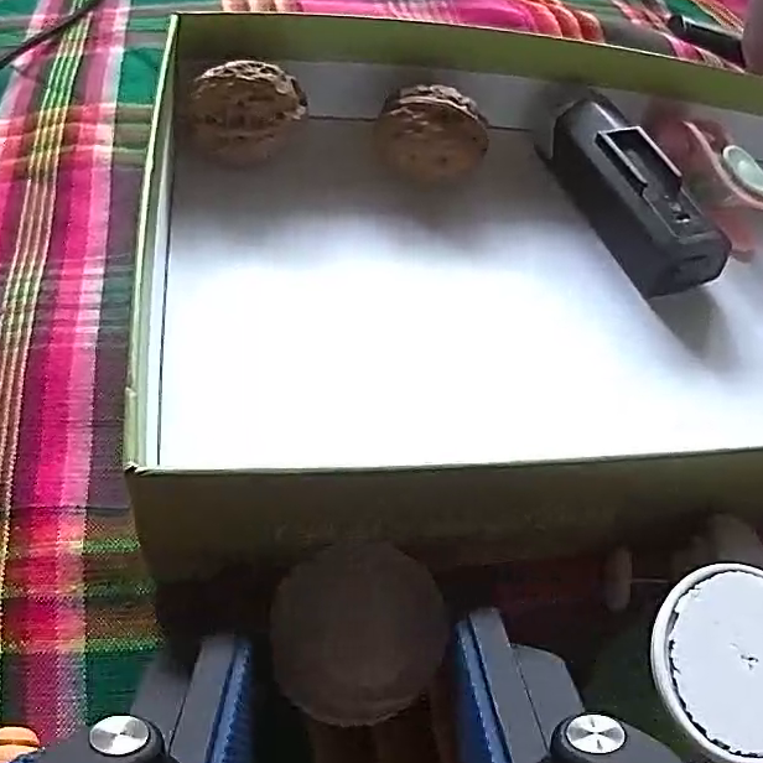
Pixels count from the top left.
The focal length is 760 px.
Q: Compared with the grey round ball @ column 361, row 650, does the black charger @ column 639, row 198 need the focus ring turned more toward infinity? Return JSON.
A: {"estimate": "yes"}
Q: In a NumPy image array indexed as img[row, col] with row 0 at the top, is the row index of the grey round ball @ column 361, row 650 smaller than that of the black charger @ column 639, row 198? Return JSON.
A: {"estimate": "no"}
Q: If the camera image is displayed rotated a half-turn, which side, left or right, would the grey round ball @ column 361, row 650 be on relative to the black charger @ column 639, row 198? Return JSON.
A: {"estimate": "right"}
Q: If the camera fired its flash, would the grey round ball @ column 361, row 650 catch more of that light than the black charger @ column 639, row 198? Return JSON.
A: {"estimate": "yes"}
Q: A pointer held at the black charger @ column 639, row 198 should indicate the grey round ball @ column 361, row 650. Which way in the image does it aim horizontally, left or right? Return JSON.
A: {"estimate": "left"}
